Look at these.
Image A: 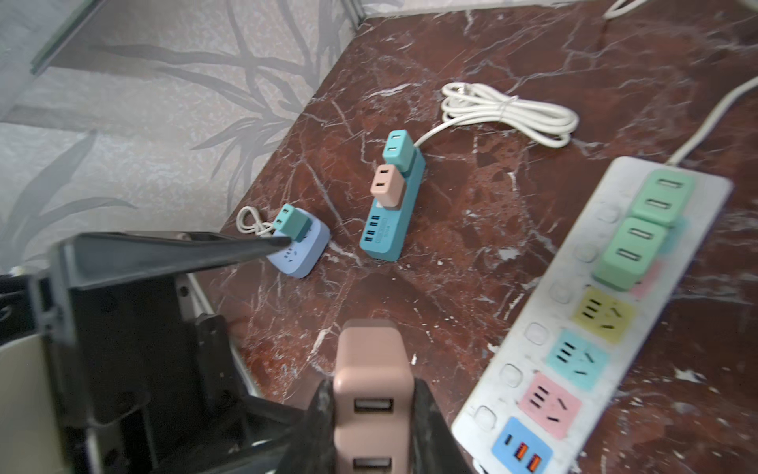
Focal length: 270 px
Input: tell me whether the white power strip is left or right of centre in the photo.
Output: Right
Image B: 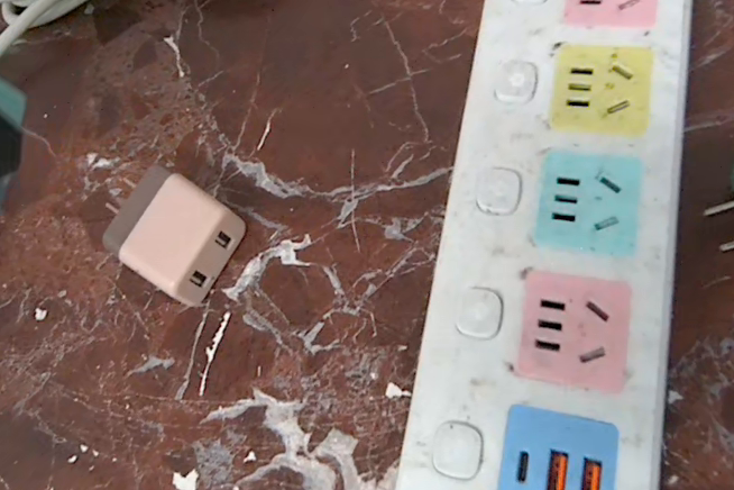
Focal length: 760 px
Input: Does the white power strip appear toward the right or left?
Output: Right
